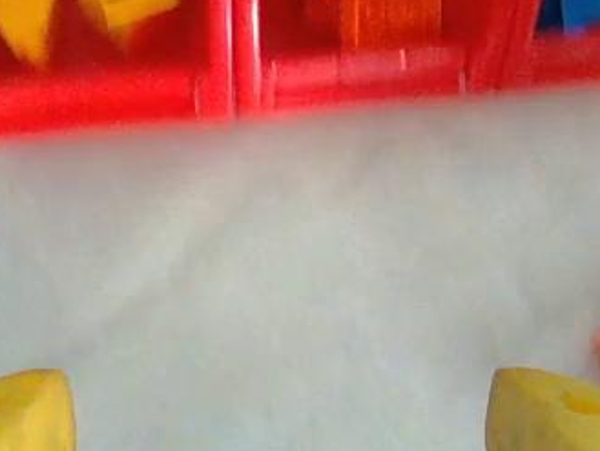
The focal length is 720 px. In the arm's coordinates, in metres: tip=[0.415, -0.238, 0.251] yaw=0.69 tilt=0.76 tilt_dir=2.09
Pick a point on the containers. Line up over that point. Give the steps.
Containers: at (82, 103)
Where the gripper would land: (189, 372)
Gap right in the picture ≈ -0.049 m
Gap up in the picture ≈ 0.107 m
Picture right, in the arm's axes = (cos(yaw), sin(yaw)) = (cos(0.69), sin(0.69)) = (0.771, 0.637)
Picture up, in the arm's axes = (-sin(yaw), cos(yaw)) = (-0.637, 0.771)
Move = gap right · picture right + gap up · picture up = -0.049 · (0.771, 0.637) + 0.107 · (-0.637, 0.771) = (-0.106, 0.051) m
New position = tip + move = (0.415, -0.238) + (-0.106, 0.051) = (0.309, -0.187) m
Distance to move = √((-0.106)² + 0.051²) = 0.118 m
Lined up before moving (within 0.02 m)? 0.118 ≥ 0.02, so no
